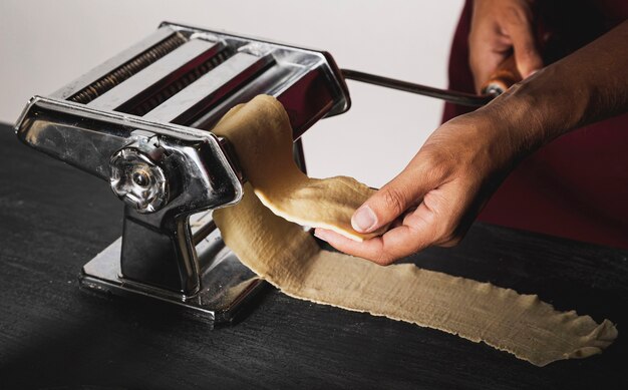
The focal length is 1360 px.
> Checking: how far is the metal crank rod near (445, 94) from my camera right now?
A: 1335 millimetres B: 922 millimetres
B
